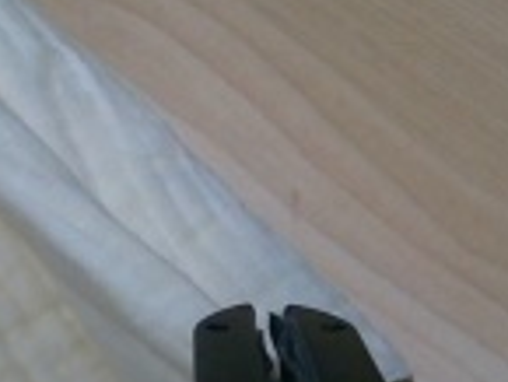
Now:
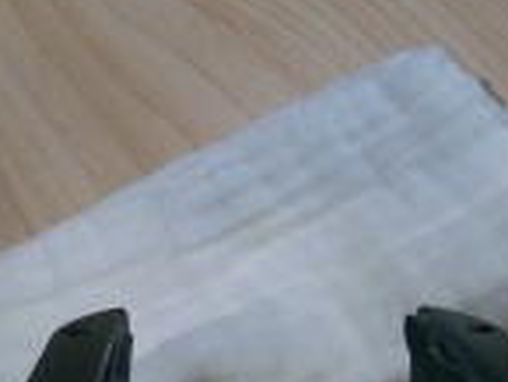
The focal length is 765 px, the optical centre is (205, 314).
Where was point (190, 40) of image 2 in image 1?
out of view
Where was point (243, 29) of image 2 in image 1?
out of view
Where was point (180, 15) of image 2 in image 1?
out of view
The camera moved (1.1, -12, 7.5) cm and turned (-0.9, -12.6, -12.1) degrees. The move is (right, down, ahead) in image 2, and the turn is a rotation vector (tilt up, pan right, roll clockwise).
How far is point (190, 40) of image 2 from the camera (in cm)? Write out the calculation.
Match in image 1: out of view, so can't triangulate
Depth by eye ≈ 19.8 cm
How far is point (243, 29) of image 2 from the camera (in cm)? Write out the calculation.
Match in image 1: out of view, so can't triangulate
Depth by eye ≈ 19.9 cm
